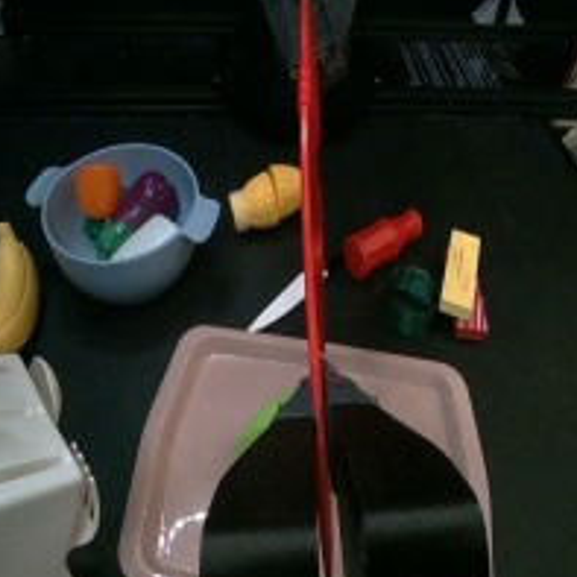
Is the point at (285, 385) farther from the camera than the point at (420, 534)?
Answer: Yes
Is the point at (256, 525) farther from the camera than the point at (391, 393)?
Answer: No
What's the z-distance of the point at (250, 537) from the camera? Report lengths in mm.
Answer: Close to 77 mm.
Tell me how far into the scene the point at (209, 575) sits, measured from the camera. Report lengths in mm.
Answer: It's about 74 mm away.
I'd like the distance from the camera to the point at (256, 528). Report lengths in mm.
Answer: About 78 mm from the camera.
